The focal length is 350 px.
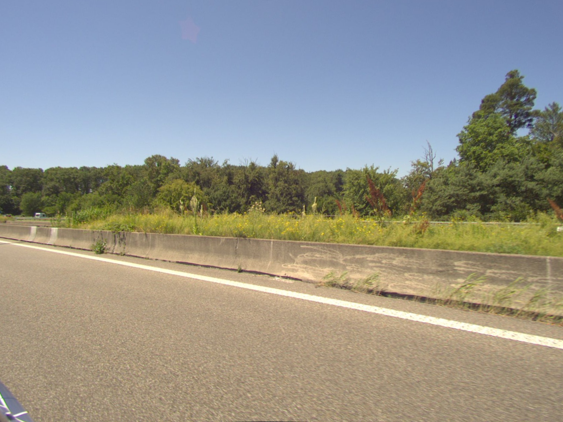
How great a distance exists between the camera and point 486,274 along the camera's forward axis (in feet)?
17.7

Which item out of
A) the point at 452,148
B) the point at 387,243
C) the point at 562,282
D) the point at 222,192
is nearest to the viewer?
the point at 562,282

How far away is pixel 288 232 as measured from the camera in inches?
316

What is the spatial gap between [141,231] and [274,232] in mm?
5474

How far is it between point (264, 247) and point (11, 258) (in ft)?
30.8

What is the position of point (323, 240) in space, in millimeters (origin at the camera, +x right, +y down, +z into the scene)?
(903, 612, 7586)

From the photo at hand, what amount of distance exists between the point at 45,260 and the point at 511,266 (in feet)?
40.4

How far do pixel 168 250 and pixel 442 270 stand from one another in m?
7.53

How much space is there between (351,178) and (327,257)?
27.8m

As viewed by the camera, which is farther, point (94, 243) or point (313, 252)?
point (94, 243)

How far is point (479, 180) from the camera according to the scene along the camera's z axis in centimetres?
3599

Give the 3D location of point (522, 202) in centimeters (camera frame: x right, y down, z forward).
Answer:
(2237, -75, 3348)

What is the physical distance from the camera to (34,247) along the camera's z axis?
1575 centimetres

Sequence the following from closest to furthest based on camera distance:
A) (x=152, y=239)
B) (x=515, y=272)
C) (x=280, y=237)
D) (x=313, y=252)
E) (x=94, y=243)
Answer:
(x=515, y=272) < (x=313, y=252) < (x=280, y=237) < (x=152, y=239) < (x=94, y=243)

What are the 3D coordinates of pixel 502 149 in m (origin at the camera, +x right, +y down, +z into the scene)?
(25.03, -6.80, 40.70)

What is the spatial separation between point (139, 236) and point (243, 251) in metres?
4.75

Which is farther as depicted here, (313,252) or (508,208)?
(508,208)

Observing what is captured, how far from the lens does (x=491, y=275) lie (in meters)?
5.31

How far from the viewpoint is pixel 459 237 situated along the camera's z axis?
625 cm

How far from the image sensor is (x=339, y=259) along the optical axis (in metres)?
6.93

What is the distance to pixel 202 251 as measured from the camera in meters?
9.52

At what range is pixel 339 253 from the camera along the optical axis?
6.94 m

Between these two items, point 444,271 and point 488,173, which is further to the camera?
point 488,173
